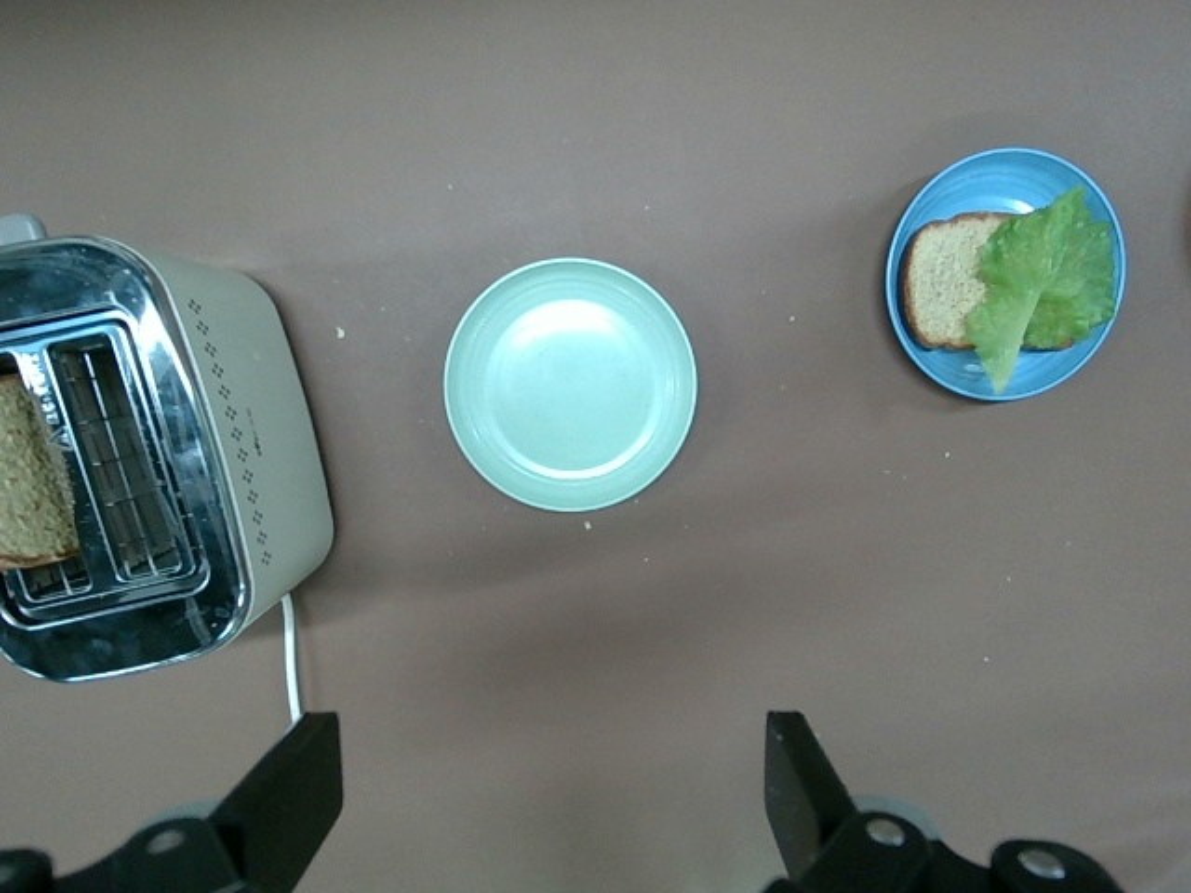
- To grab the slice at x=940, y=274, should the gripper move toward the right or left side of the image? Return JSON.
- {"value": "right"}
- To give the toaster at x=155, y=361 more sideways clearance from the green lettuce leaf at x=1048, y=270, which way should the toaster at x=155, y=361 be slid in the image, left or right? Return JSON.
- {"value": "left"}
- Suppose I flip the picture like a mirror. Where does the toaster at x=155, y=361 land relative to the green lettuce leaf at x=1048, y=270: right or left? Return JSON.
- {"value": "right"}
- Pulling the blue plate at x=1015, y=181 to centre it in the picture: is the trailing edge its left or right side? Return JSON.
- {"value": "right"}
